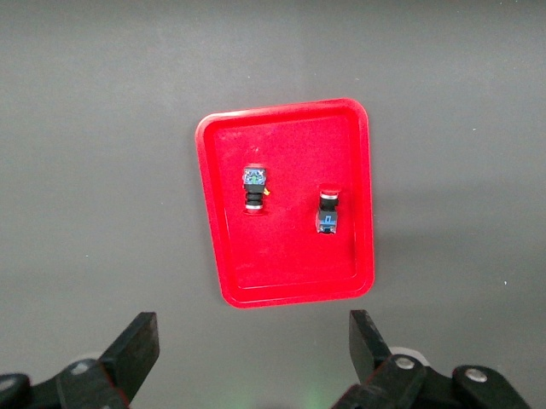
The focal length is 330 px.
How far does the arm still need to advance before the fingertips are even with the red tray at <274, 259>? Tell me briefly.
Something like 419 mm.
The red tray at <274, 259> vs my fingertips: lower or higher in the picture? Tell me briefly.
In the picture, the red tray at <274, 259> appears higher than the fingertips.
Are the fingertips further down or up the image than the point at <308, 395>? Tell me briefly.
In the image, the fingertips appear further up.
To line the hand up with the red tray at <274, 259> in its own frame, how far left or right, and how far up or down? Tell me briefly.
Move the gripper 7 mm right and 66 mm down.
